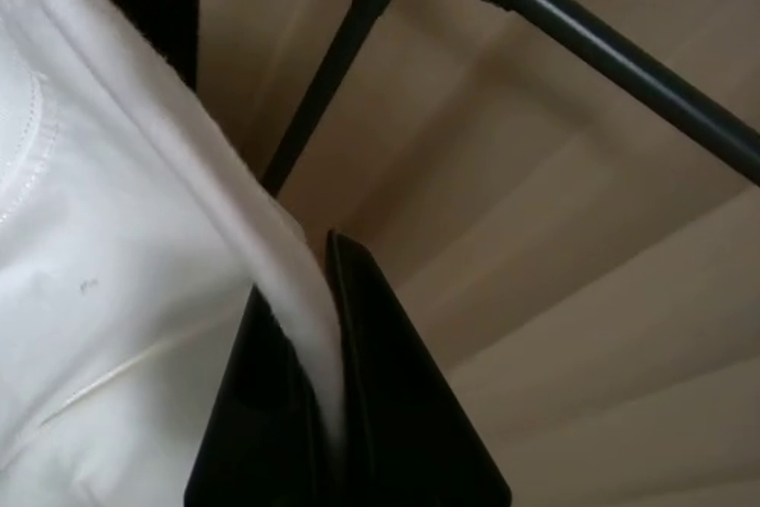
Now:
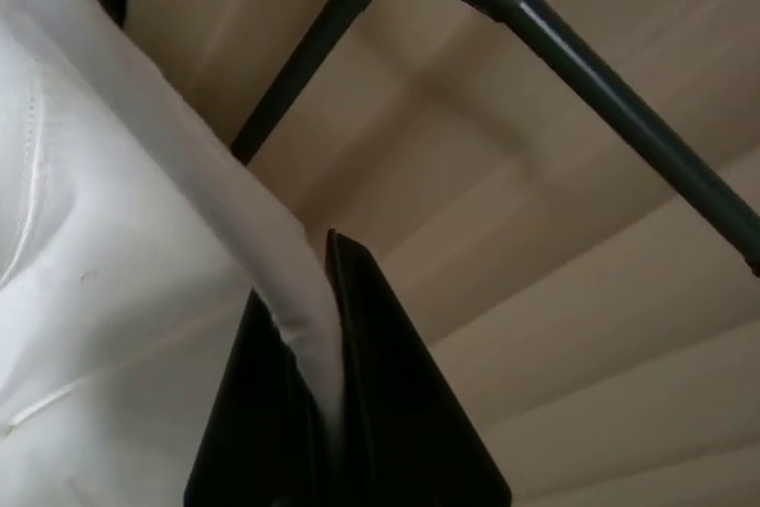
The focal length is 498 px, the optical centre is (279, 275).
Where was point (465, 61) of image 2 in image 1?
[525, 38]
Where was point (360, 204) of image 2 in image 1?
[428, 190]
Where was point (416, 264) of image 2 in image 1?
[489, 249]
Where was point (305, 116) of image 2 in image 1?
[368, 106]
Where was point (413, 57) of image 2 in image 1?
[471, 39]
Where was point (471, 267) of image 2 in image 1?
[548, 252]
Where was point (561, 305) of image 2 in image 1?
[654, 292]
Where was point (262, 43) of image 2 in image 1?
[325, 40]
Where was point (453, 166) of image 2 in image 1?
[520, 147]
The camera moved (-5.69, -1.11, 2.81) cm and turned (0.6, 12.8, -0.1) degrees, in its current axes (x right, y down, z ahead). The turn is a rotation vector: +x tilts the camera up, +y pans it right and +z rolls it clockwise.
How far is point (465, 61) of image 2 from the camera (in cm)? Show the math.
Match in image 1: (525, 38)
Lens distortion: small
Without the rotation = (525, 38) rotated by (-0.6, -12.8, 0.1) degrees = (398, 63)
Disparity in x = 398 - 465 = -67 px
Pixels from centre = 398 - 279 = 119 px
Depth = (focal length * move right - pixels from centre * move ahead) / disparity = (498 * (-5.69) - 119 * 2.81) / (-67) = (-2833.62 - 334.39) / (-67) = -3168.01 / (-67) = 47.3 cm
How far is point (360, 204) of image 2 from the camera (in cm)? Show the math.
Match in image 1: (428, 190)
Lens distortion: small
Without the rotation = (428, 190) rotated by (-0.6, -12.8, 0.1) degrees = (313, 199)
Disparity in x = 313 - 360 = -47 px
Pixels from centre = 313 - 279 = 34 px
Depth = (focal length * move right - pixels from centre * move ahead) / disparity = (498 * (-5.69) - 34 * 2.81) / (-47) = (-2833.62 - 95.54) / (-47) = -2929.16 / (-47) = 62.3 cm
